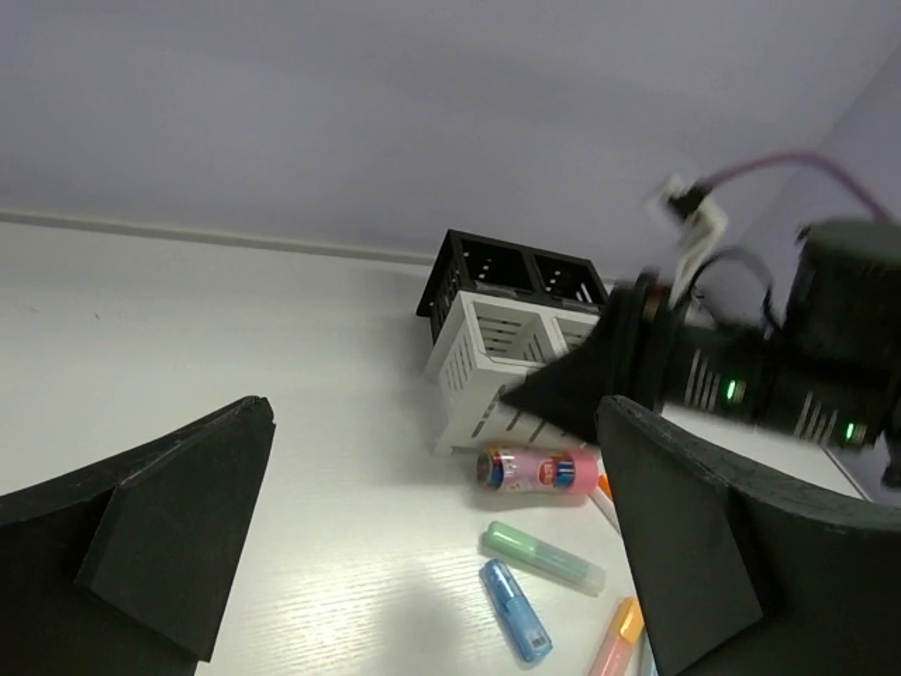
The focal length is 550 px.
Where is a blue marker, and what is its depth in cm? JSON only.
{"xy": [517, 616], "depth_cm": 44.8}
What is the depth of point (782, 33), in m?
0.726
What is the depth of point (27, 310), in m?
0.508
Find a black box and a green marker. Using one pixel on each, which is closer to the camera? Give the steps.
Black box: at (524, 282), depth ≈ 61.7 cm
Green marker: at (511, 542), depth ≈ 49.2 cm
Compare the depths: 49.2 < 61.7
Closer: green marker
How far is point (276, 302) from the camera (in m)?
0.629
